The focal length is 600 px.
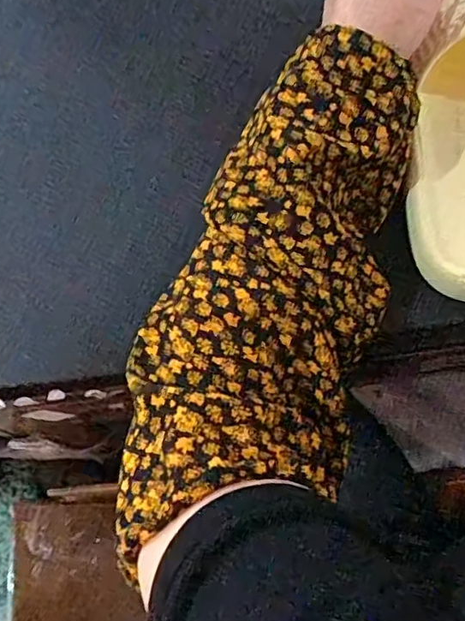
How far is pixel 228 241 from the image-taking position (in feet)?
0.984

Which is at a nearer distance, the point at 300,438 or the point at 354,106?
the point at 300,438

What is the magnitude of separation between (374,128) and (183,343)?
15.2 centimetres

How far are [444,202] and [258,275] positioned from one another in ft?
0.439

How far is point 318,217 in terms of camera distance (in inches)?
11.76

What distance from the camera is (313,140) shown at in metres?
0.302

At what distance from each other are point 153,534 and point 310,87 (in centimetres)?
23.3

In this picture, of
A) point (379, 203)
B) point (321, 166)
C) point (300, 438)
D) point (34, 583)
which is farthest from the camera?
point (34, 583)

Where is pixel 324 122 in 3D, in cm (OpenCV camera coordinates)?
(4.8, -9.9, 31.4)

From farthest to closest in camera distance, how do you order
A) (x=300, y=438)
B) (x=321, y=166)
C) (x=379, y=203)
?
1. (x=379, y=203)
2. (x=321, y=166)
3. (x=300, y=438)

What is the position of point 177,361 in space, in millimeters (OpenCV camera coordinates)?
(-25, 24, 281)

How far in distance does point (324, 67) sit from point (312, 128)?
1.32 inches

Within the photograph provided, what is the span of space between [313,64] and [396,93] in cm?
4.7

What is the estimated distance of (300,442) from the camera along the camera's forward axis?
275mm

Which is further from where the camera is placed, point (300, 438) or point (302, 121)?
point (302, 121)

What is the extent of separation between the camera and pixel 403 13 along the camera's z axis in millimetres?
325

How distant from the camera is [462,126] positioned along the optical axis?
0.367 meters

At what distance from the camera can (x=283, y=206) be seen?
30.0 centimetres

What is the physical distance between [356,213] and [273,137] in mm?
74

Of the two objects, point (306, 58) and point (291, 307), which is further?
point (306, 58)

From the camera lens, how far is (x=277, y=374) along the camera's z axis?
0.294 meters

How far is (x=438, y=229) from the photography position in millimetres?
337

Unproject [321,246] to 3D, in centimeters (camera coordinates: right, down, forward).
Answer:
(4.5, -3.3, 30.2)
